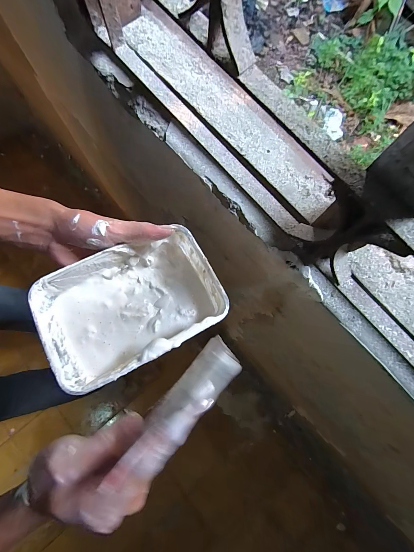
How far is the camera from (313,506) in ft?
3.005

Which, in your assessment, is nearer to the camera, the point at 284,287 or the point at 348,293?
the point at 348,293

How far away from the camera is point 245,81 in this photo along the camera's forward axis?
0.201 m

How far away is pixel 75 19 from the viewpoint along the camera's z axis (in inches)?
14.36

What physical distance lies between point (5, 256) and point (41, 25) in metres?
1.052

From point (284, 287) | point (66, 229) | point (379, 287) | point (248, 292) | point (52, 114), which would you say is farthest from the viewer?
point (52, 114)

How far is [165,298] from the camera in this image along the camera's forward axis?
0.276 m

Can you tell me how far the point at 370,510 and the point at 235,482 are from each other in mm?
484

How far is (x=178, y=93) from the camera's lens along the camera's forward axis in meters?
0.332

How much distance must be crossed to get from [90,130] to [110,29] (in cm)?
37.9

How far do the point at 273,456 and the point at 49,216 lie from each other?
120.9 cm

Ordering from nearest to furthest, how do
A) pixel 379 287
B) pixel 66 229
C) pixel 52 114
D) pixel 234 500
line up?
pixel 66 229 < pixel 379 287 < pixel 234 500 < pixel 52 114

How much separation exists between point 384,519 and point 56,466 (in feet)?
4.157

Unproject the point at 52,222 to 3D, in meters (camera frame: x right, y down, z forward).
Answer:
(-0.159, -0.052, 0.257)

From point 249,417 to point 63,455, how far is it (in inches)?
39.15

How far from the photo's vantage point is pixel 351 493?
90.1cm

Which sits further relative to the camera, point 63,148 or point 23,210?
point 63,148

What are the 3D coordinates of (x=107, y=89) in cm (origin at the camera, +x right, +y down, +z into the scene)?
(-14.4, -26.4, 38.3)

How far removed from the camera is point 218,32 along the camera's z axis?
196 millimetres

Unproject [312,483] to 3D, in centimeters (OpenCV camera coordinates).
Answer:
(41.4, 82.6, 95.0)

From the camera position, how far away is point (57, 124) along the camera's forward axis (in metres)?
1.267

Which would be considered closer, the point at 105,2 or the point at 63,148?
the point at 105,2

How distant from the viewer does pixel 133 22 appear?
352mm
